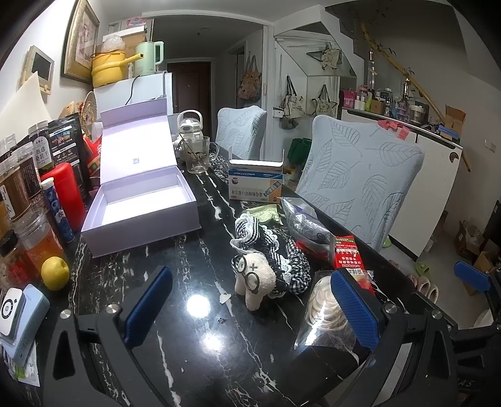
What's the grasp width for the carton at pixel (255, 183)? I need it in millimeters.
118mm
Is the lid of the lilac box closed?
No, the lid of the lilac box is open.
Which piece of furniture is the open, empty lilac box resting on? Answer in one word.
Table
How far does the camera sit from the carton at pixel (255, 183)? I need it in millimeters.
409mm
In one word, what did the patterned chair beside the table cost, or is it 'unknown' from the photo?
Unknown
